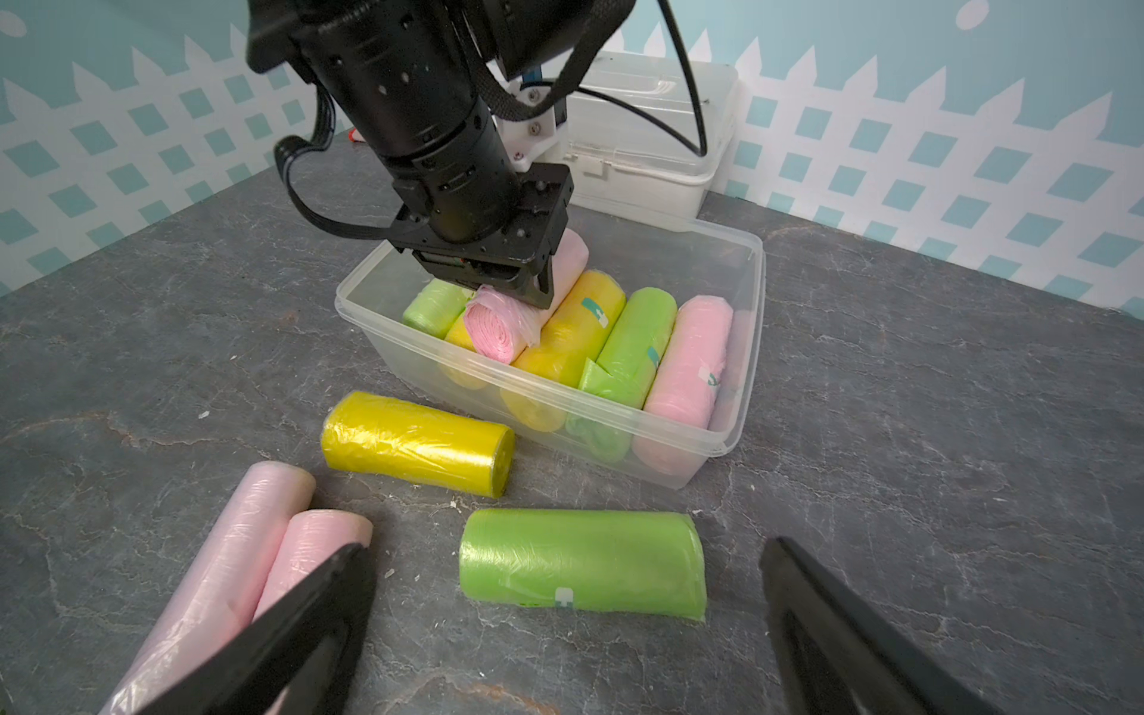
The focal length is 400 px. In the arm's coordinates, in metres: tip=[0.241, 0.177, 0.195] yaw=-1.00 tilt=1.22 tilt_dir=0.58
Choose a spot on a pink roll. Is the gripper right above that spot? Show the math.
Pink roll: pixel (502, 321)
Spot straight below the gripper: (569, 678)
Gap right in the picture ≈ -0.048 m
Gap up in the picture ≈ 0.179 m
Picture right, in the arm's axes = (cos(yaw), sin(yaw)) = (cos(-1.00), sin(-1.00)) = (0.540, -0.841)
Picture up, in the arm's axes = (-sin(yaw), cos(yaw)) = (0.841, 0.540)
Move = gap right × picture right + gap up × picture up = -0.048 × (0.540, -0.841) + 0.179 × (0.841, 0.540) = (0.125, 0.137) m
Goal = tip + move = (0.241, 0.177) + (0.125, 0.137) = (0.366, 0.314) m
Length of the move = √(0.125² + 0.137²) = 0.185 m
Lined up (within 0.02 m)? 0.185 ≥ 0.02, so no
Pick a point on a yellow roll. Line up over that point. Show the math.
Yellow roll: pixel (383, 435)
Spot straight below the gripper: (569, 678)
Gap right in the picture ≈ -0.129 m
Gap up in the picture ≈ 0.119 m
Picture right, in the arm's axes = (cos(yaw), sin(yaw)) = (cos(-1.00), sin(-1.00)) = (0.540, -0.841)
Picture up, in the arm's axes = (-sin(yaw), cos(yaw)) = (0.841, 0.540)
Move = gap right × picture right + gap up × picture up = -0.129 × (0.540, -0.841) + 0.119 × (0.841, 0.540) = (0.030, 0.173) m
Goal = tip + move = (0.241, 0.177) + (0.030, 0.173) = (0.271, 0.350) m
Length of the move = √(0.030² + 0.173²) = 0.176 m
Already lined up (within 0.02 m)? 0.176 ≥ 0.02, so no
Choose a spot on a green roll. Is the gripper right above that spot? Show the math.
Green roll: pixel (538, 557)
Spot straight below the gripper: (569, 678)
Gap right in the picture ≈ -0.018 m
Gap up in the picture ≈ 0.047 m
Picture right, in the arm's axes = (cos(yaw), sin(yaw)) = (cos(-1.00), sin(-1.00)) = (0.540, -0.841)
Picture up, in the arm's axes = (-sin(yaw), cos(yaw)) = (0.841, 0.540)
Move = gap right × picture right + gap up × picture up = -0.018 × (0.540, -0.841) + 0.047 × (0.841, 0.540) = (0.030, 0.041) m
Goal = tip + move = (0.241, 0.177) + (0.030, 0.041) = (0.271, 0.218) m
Length of the move = √(0.030² + 0.041²) = 0.051 m
Lined up (within 0.02 m)? 0.051 ≥ 0.02, so no
